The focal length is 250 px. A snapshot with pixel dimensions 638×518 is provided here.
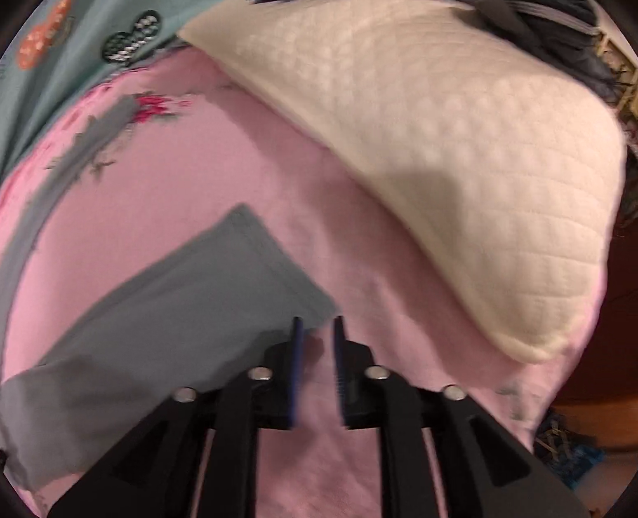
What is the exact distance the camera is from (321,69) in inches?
6.56

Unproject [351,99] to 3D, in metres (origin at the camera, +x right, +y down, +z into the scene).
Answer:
(0.024, -0.118, 0.160)

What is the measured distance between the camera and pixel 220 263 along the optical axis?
0.521 ft

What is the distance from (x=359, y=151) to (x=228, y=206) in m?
0.107

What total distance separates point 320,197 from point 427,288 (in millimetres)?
103

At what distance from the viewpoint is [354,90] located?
0.158m

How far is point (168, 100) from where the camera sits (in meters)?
0.270

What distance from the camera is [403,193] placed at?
149mm

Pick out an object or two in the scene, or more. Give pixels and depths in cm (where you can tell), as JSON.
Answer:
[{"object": "quilted cream pillow", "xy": [467, 165], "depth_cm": 11.7}, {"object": "teal cover", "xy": [55, 41]}]

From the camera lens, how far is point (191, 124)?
0.242 meters

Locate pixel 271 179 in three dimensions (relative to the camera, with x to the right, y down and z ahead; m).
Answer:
(-0.039, -0.067, 0.203)

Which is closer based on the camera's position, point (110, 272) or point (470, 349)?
point (470, 349)

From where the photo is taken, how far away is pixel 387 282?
0.154 m

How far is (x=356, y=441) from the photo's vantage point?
0.110m

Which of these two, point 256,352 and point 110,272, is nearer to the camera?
point 256,352

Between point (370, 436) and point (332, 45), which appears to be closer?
point (370, 436)

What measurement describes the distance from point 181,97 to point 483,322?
0.435 m

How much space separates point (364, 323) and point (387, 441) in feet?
0.301
